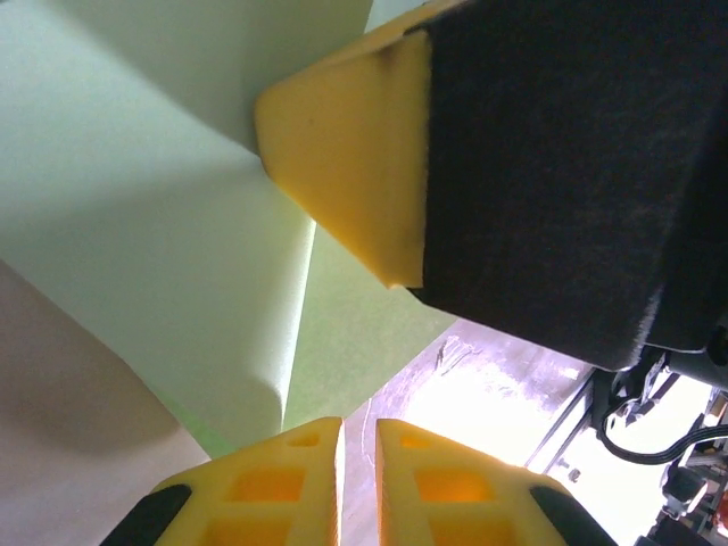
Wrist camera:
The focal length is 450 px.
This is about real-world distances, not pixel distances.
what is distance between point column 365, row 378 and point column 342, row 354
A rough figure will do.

13 millimetres.

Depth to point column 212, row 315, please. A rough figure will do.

86 millimetres.

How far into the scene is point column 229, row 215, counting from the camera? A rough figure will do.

82 millimetres.

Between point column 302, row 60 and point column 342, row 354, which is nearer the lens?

Point column 302, row 60.

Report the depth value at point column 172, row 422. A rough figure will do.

87 millimetres.

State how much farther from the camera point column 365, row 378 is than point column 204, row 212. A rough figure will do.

43 millimetres.

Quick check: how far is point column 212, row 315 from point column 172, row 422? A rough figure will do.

23 millimetres.

